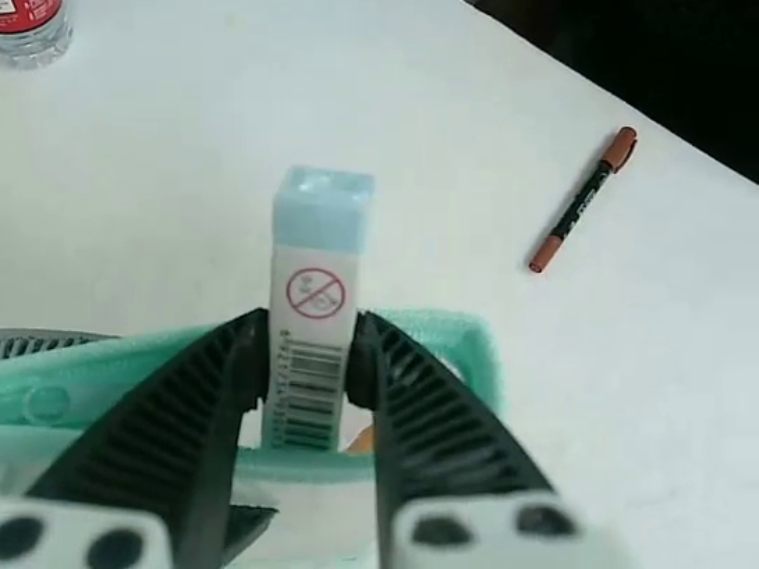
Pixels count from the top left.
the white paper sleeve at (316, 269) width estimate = 16 millimeters
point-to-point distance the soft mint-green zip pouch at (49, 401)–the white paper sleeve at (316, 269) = 73 millimeters
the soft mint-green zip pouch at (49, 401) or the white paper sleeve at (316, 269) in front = The white paper sleeve
